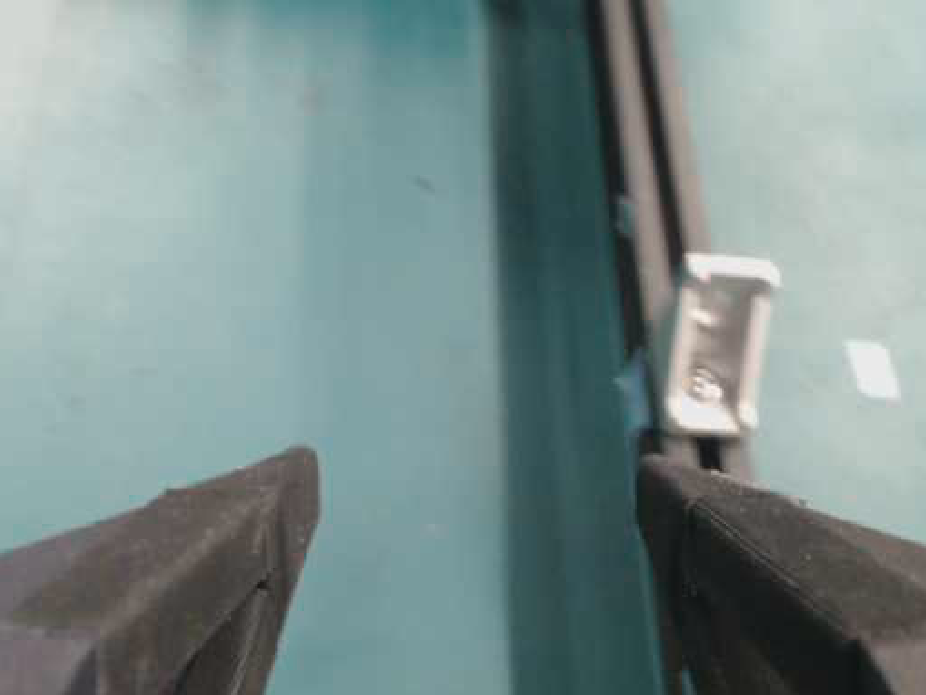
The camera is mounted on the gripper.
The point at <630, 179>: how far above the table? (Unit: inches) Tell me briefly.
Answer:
The point at <630, 179> is 1.4 in above the table.
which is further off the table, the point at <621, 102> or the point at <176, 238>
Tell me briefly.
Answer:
The one that's higher is the point at <621, 102>.
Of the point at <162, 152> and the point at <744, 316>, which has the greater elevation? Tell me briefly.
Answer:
Of the point at <162, 152> and the point at <744, 316>, the point at <744, 316> is higher.
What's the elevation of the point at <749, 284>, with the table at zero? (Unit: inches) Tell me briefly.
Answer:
Relative to the table, the height of the point at <749, 284> is 2.4 in.
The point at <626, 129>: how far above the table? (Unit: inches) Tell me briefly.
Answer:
The point at <626, 129> is 1.4 in above the table.
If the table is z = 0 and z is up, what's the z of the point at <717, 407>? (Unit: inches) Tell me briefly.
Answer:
The point at <717, 407> is 1.5 in above the table.
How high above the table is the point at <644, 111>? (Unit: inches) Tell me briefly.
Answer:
The point at <644, 111> is 1.3 in above the table.
